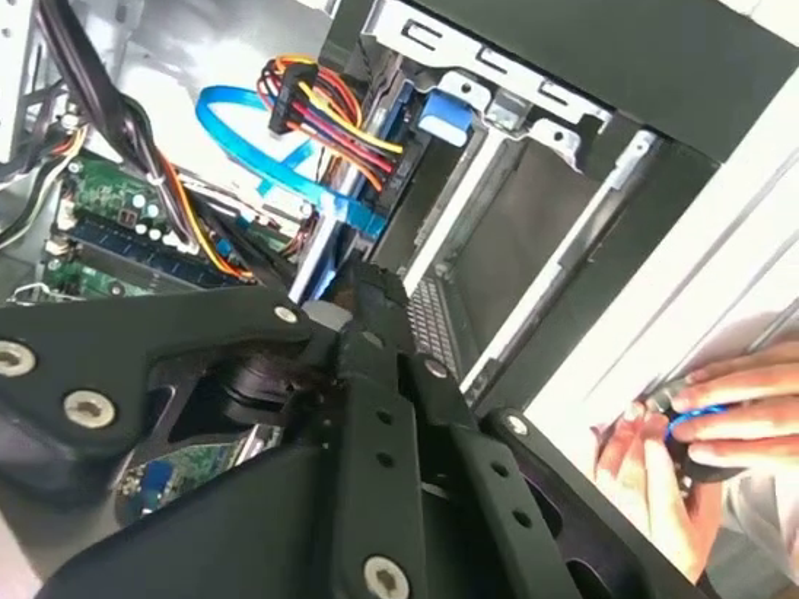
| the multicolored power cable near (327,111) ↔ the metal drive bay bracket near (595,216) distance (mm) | 99 |
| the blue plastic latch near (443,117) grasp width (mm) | 16 |
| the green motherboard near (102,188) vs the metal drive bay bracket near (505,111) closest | metal drive bay bracket |
